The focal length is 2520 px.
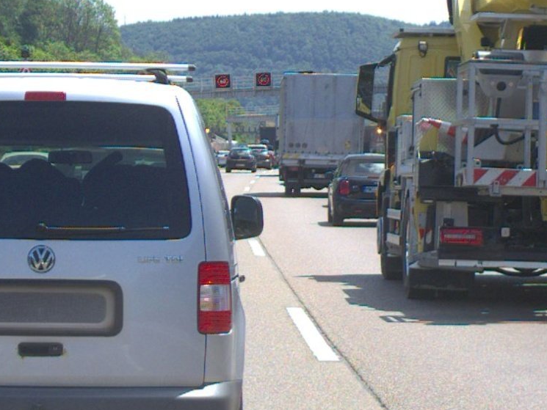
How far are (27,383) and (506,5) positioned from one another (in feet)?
61.4

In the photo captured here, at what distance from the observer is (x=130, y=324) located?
10.1 meters

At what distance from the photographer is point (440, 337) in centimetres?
2015

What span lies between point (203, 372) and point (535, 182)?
487 inches

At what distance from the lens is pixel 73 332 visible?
10.2m

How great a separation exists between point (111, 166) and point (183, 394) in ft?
3.16

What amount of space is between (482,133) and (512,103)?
5.04ft

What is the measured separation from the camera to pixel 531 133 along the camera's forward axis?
2369 centimetres

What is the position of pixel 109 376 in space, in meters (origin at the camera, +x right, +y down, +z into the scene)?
(-0.66, 0.69, 10.13)

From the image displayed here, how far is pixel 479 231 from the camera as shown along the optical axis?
74.4 feet

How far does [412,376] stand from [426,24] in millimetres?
12814

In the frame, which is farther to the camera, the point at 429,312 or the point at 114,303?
the point at 429,312

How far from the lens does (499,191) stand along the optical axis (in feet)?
78.7

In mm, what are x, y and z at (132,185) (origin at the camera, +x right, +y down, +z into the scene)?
(-576, -81, 10293)

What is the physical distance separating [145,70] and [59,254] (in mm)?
1293

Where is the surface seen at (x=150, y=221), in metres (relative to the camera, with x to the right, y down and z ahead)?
(-0.51, 0.06, 10.32)

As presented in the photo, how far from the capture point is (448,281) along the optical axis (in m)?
24.8

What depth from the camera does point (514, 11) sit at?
24.0 meters

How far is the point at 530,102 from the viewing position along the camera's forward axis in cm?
2413
